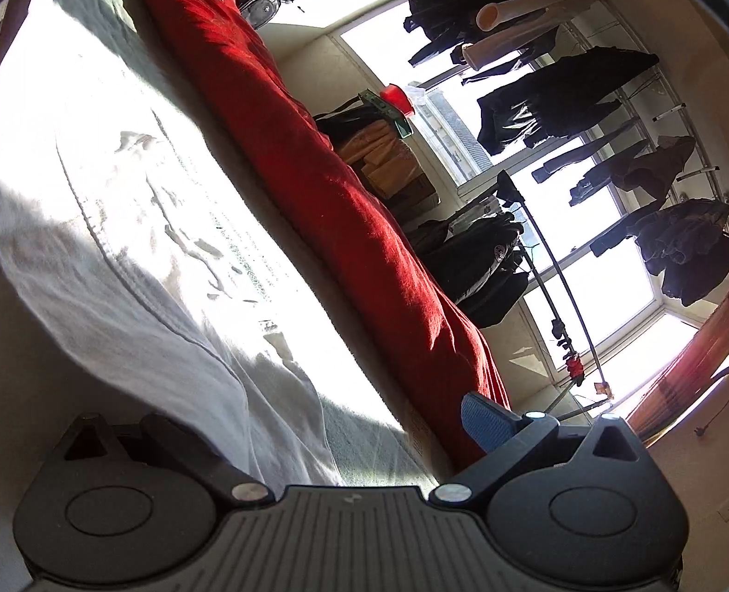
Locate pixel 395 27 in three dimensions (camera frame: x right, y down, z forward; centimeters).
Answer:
(25.1, -203.4, 202.1)

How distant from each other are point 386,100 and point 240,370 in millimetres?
1757

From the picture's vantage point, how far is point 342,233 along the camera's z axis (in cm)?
48.9

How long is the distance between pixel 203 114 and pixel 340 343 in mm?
396

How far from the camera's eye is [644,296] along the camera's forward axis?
2135 millimetres

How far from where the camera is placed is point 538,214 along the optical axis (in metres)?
2.163

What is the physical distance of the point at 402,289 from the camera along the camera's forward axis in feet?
1.685

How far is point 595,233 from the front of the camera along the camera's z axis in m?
2.123

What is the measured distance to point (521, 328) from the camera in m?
2.280

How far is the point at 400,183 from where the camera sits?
1.609 m

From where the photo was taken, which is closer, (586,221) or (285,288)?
(285,288)

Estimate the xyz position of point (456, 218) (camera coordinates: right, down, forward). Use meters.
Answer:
(0.488, -0.416, 1.769)

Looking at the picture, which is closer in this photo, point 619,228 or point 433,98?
point 619,228

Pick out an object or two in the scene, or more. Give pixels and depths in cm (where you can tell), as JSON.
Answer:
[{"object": "red blanket roll", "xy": [327, 189], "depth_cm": 48.8}, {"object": "white shirt", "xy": [132, 282], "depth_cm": 14.2}, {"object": "big window", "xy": [586, 254]}]

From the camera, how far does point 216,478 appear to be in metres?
0.058

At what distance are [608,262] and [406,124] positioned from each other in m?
1.837

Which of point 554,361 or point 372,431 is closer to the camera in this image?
point 372,431

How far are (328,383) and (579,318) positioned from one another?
169.0 centimetres
